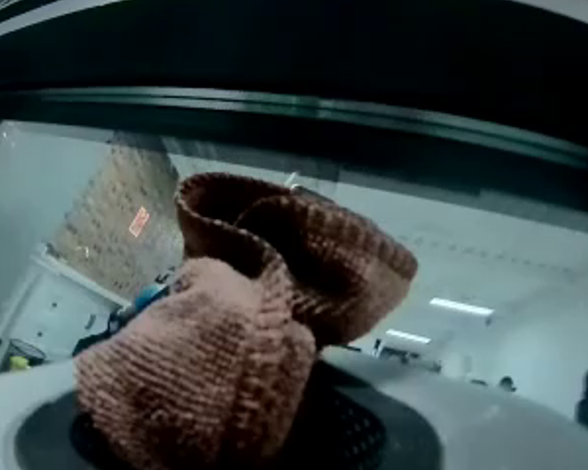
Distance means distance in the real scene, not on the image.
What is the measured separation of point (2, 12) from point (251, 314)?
1.818ft

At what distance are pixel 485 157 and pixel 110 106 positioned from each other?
13.46 inches

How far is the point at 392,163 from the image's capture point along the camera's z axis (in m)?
0.231

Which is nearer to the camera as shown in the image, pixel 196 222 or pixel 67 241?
pixel 196 222

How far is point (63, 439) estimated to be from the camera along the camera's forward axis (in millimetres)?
42

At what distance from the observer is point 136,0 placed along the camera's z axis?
0.143 meters

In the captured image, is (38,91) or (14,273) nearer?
(38,91)

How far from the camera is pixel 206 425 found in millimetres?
59

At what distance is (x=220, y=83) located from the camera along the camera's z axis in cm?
20.0

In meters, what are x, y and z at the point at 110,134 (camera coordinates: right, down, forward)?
(-0.219, -0.119, 0.297)

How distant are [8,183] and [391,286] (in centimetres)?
70.3

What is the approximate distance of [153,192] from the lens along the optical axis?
294.9cm

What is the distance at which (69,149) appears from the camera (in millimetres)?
549

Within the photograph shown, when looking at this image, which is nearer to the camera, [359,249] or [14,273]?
[359,249]

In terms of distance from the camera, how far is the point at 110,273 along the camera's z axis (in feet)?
8.333

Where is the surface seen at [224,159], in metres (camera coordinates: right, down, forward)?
(-0.069, -0.076, 0.286)

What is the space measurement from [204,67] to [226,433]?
0.710ft

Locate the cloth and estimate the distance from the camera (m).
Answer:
(226, 343), 0.063 m
